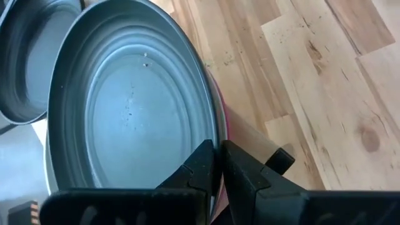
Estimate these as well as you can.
I'm trying to aim at the top dark plate at pixel (131, 107) — tell me the sideways and up/down shift. Measure in inches. Tell me briefly. -> Go 2.6in to the left and 0.2in up.
What forward distance along the tool axis separates the fingertips from the top dark plate at pixel (131, 107)? Measure in inches. Tell me briefly. -> Still 2.1in.
